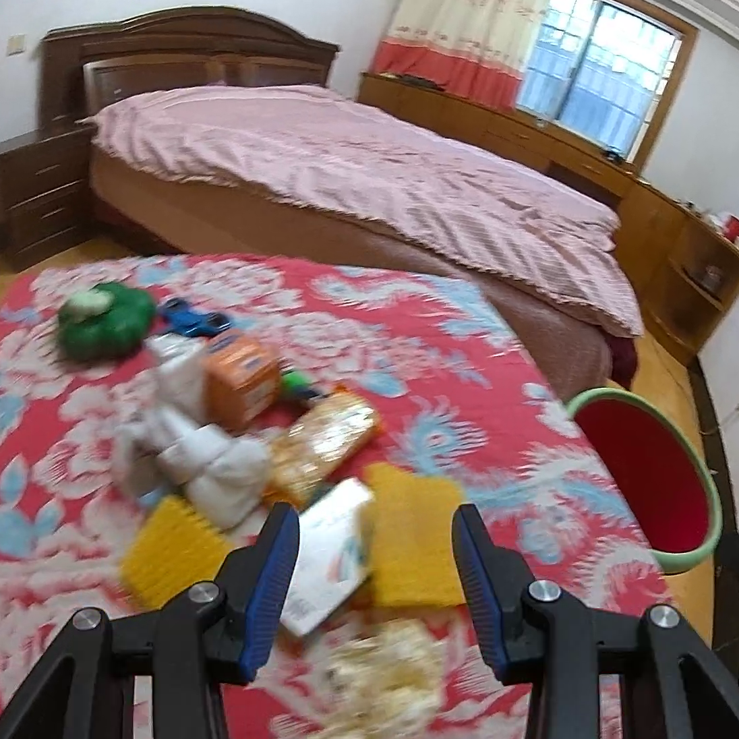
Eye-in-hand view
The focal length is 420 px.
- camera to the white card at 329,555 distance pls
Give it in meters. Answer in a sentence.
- In camera coordinates, the white card at 329,555 has a depth of 0.207 meters.
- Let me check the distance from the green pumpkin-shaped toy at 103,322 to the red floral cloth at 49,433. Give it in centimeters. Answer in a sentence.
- Going straight from the green pumpkin-shaped toy at 103,322 to the red floral cloth at 49,433 covers 9.8 centimeters.
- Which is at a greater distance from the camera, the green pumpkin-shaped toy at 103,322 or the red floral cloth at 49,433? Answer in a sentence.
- From the camera's viewpoint, the farther of the green pumpkin-shaped toy at 103,322 and the red floral cloth at 49,433 is the green pumpkin-shaped toy.
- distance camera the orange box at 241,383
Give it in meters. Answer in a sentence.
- Along the camera's viewing axis, the orange box at 241,383 is 0.240 meters out.
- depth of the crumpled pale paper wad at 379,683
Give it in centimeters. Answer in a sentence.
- The crumpled pale paper wad at 379,683 sits 15.4 centimeters from the camera.
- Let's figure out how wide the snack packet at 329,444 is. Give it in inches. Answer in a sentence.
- The estimated width of the snack packet at 329,444 is 1.6 inches.
